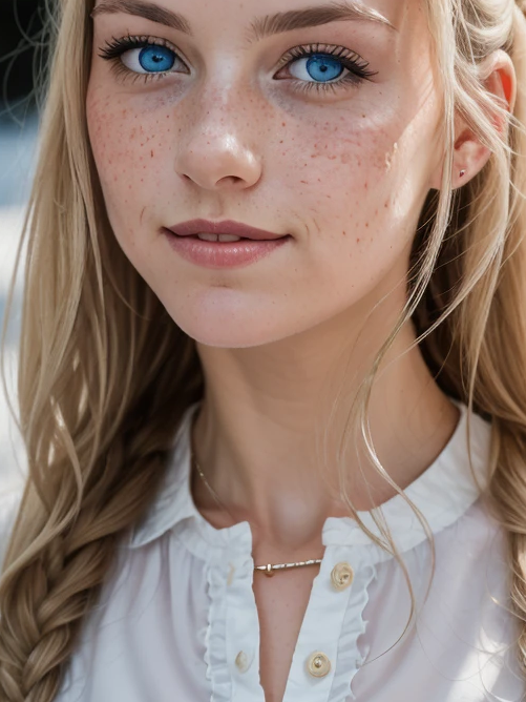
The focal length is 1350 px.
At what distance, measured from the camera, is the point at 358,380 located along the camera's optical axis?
5.50 ft

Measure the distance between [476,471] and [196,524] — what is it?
0.36 meters

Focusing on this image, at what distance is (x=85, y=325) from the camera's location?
1839mm

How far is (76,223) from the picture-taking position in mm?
1734

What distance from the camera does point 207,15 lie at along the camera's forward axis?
56.9 inches

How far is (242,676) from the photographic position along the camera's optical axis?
5.18ft

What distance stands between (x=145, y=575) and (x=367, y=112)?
2.16 feet

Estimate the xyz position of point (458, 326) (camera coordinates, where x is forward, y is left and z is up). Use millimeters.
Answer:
(1772, -256, 32)

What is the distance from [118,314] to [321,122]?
52 centimetres

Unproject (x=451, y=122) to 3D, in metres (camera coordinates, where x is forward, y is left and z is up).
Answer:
(1.56, -0.22, 0.26)

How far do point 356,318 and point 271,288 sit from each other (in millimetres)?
197

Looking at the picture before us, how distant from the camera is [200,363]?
1.95m

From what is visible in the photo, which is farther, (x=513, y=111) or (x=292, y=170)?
(x=513, y=111)

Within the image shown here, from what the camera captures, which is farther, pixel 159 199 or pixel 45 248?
pixel 45 248

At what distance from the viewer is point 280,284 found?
1.48 m

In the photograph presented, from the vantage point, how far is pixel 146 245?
153 cm

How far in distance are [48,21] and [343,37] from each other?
69cm

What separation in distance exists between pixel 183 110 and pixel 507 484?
0.62 metres

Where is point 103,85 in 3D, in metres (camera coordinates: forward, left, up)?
(1.58, 0.19, 0.31)

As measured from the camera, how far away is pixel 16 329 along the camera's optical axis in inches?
198
